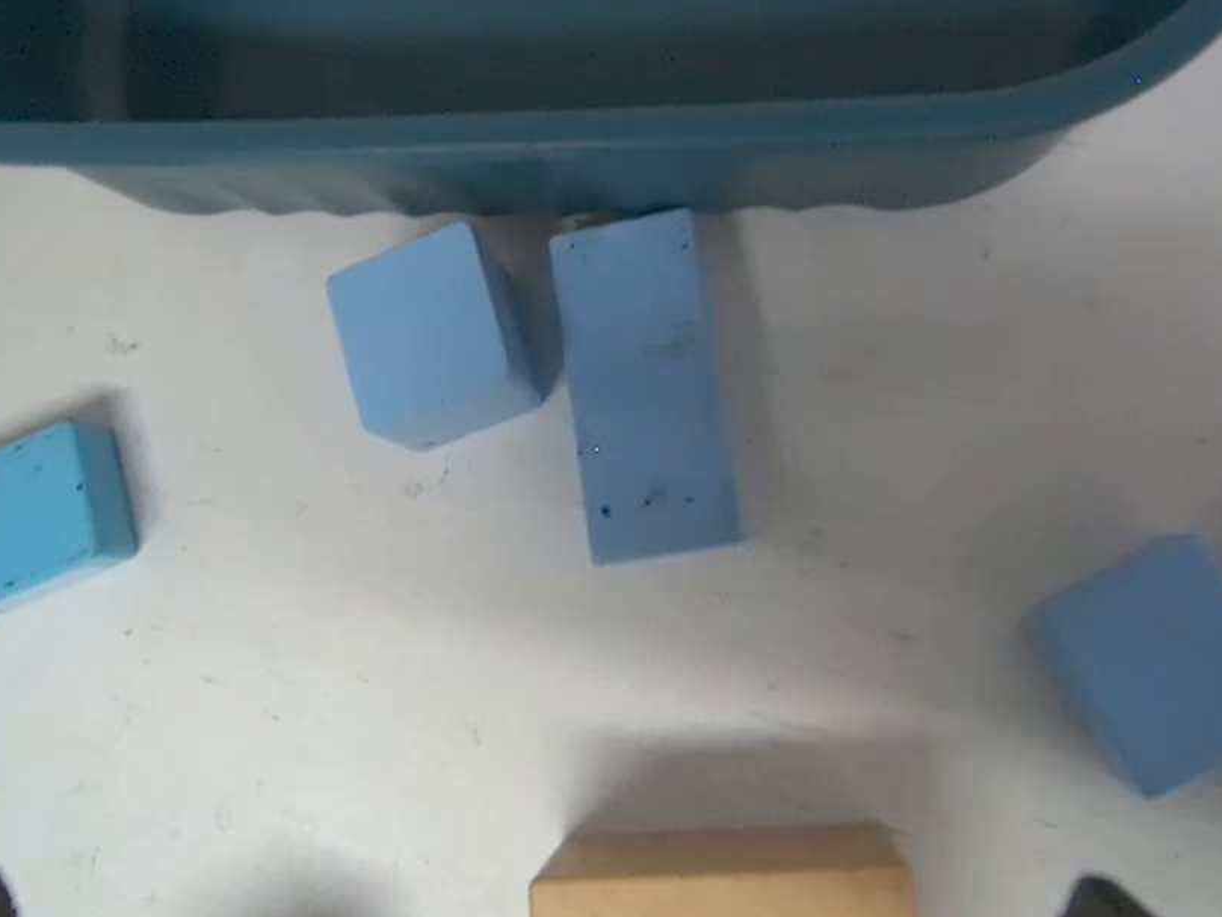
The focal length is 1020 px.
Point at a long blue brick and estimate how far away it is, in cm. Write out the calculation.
Pixel: (633, 290)
Endpoints: (620, 223), (668, 552)
Span in pixels = sqrt((668 - 620)^2 + (552 - 223)^2) = 332 px
Real span: about 5.9 cm
Depth = focal length * real span / span in pixels = 1020 * 5.9 / 332 = 18.1 cm
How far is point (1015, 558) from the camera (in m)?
0.19
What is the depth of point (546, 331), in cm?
21.1
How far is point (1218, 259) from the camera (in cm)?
19.0
